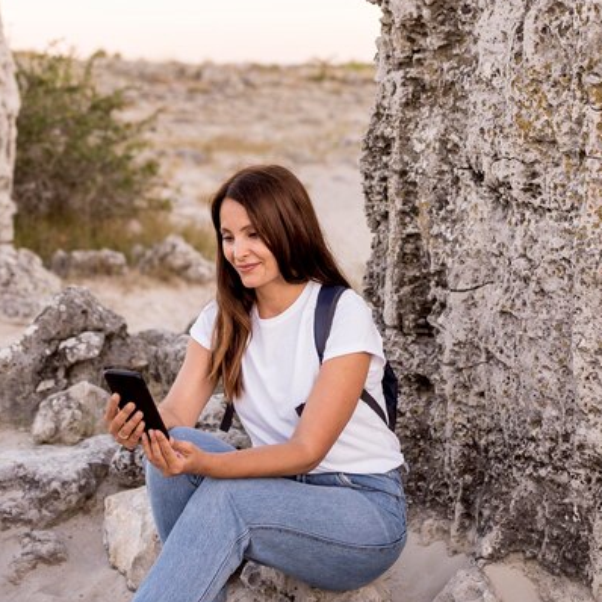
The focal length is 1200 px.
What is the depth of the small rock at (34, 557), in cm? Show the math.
Opposite edges: (9, 575), (67, 550)
Real size ~ 22.8 cm
Size in pixels = sqrt((67 - 9)**2 + (575 - 550)**2) = 63 px
Distance from the camera = focal length * real size / size in pixels = 1200 * 22.8 / 63 = 434.3 cm
